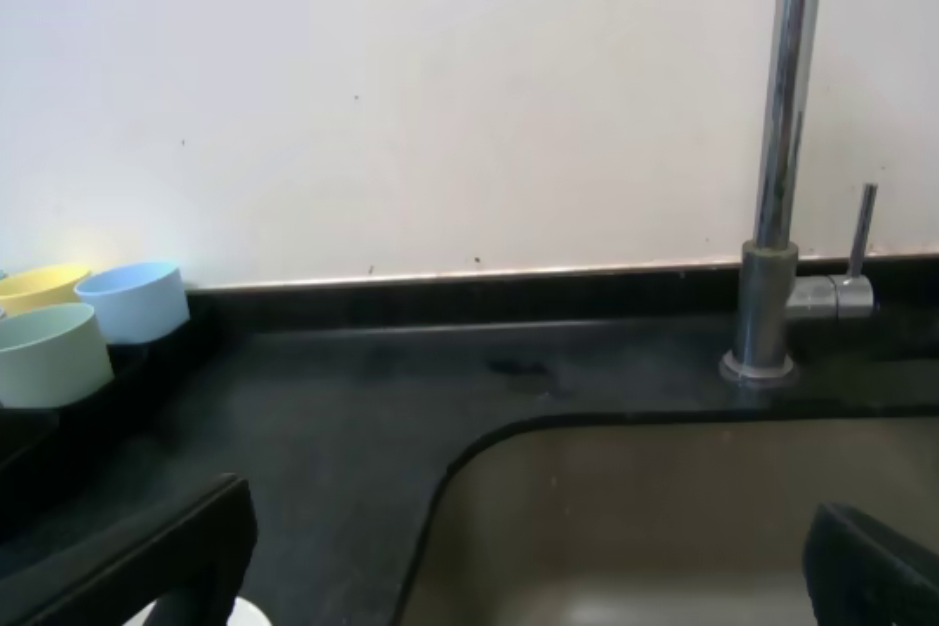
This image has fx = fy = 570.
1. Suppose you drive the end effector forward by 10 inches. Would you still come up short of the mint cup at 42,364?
nope
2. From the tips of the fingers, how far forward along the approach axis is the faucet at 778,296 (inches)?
Roughly 10.8 inches.
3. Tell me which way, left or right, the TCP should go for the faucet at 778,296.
Right, that's it.
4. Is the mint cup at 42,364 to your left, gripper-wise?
yep
